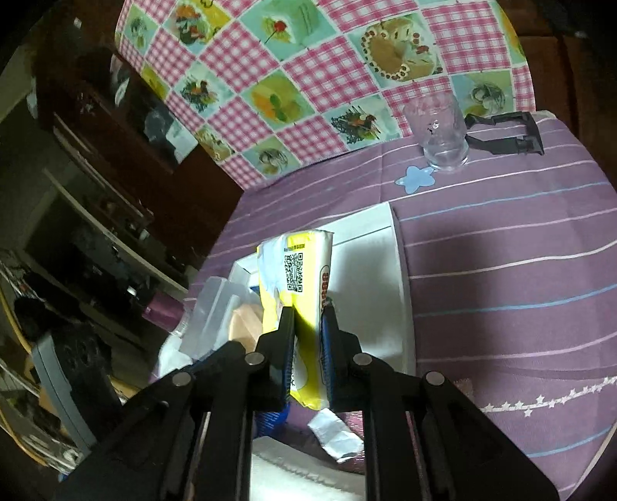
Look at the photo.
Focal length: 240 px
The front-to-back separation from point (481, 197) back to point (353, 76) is 82 mm.
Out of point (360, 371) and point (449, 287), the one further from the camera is point (449, 287).
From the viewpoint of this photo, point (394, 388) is 62 mm away.
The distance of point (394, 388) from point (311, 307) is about 58 mm.
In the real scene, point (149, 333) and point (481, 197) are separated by 3147 mm, point to point.
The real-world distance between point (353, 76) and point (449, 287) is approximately 344 mm.
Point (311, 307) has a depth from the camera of 112 mm.
